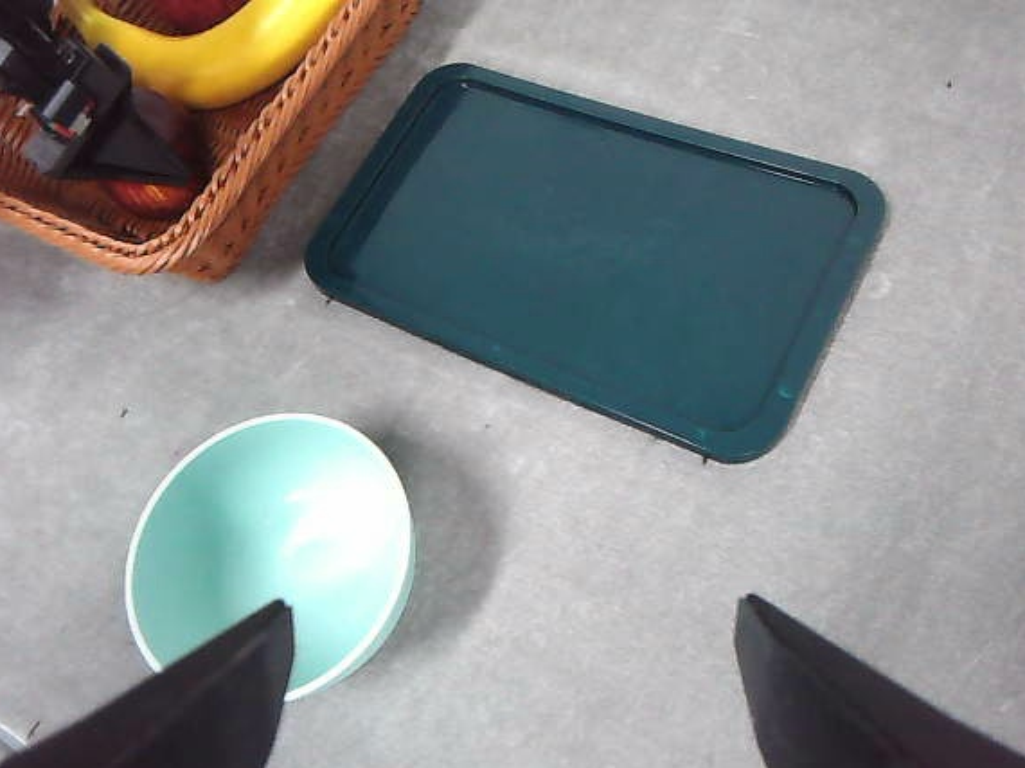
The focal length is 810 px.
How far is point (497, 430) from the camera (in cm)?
38.8
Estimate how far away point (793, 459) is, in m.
0.356
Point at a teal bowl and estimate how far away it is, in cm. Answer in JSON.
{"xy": [286, 508], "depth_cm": 38.9}
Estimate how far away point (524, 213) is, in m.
0.430
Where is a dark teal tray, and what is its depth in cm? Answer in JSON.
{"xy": [657, 270], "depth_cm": 40.1}
